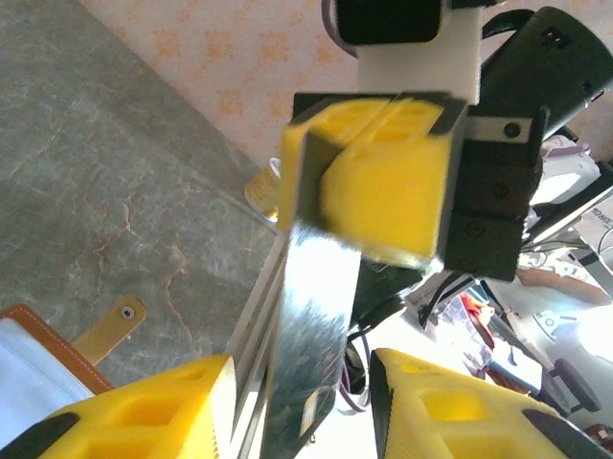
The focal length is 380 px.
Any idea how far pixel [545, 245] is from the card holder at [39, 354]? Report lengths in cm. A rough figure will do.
Approx. 59 centimeters
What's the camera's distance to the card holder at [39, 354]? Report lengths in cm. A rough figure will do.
Approx. 23 centimeters
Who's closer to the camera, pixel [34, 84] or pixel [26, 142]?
Pixel [26, 142]
